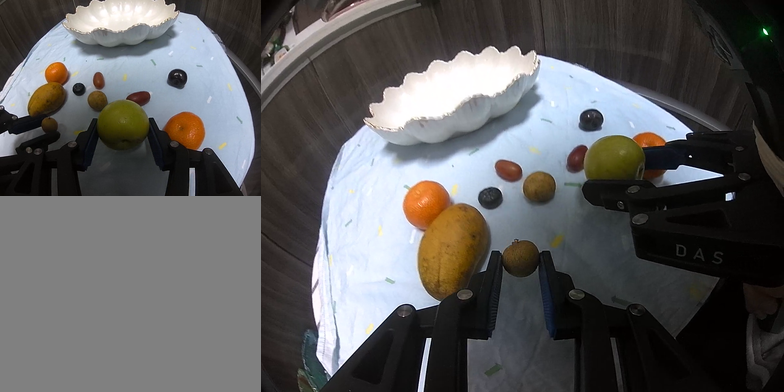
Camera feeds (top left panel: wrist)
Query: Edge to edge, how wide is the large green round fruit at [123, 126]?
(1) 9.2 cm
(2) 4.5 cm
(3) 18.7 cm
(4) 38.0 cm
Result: 2
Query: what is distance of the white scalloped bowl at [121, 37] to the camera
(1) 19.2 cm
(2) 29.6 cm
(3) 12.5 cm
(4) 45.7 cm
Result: 1
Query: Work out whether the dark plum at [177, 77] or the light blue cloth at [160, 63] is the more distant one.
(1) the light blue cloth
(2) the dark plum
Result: 1
